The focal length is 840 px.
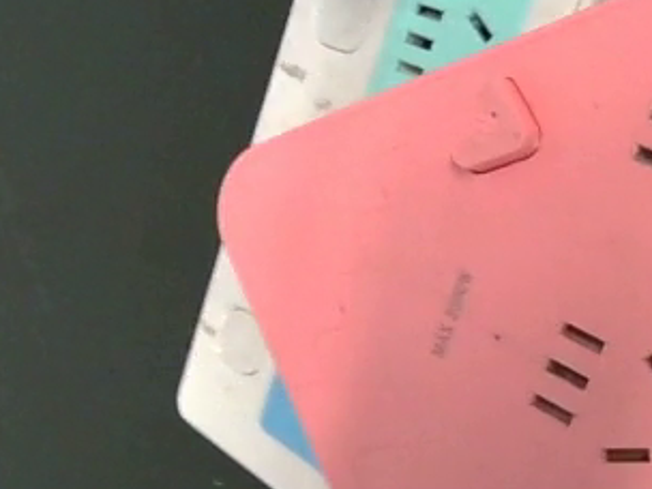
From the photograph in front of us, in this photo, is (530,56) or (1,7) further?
(1,7)

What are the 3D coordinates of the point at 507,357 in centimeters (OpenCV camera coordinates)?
(3.0, 1.8, 13.6)

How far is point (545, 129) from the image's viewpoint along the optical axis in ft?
0.44

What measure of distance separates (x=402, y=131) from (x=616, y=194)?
1.68 inches

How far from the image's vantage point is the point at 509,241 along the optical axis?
0.449ft

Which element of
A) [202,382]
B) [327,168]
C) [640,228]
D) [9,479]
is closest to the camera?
[640,228]

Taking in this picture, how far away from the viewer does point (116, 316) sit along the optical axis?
306 mm

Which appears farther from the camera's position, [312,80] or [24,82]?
[24,82]

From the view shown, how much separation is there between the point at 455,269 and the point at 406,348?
0.057 feet

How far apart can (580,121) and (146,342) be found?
19.8 cm

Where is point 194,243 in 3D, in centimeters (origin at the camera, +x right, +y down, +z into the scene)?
(-4.1, 0.0, 28.0)

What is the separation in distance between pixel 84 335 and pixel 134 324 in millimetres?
29

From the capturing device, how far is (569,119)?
0.430 ft

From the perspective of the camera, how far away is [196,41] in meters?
0.28

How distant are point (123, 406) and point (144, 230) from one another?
6.1 cm

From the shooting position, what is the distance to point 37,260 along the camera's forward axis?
340 millimetres

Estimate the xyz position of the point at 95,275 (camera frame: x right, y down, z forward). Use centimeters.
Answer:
(-8.1, 1.2, 31.5)

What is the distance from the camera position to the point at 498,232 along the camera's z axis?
0.14 metres

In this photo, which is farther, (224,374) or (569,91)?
(224,374)

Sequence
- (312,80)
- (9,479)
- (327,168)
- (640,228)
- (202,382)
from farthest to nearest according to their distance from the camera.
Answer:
(9,479) → (202,382) → (312,80) → (327,168) → (640,228)

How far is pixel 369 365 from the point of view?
0.507 ft

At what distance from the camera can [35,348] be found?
0.34 m

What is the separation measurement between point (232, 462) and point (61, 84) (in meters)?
0.16
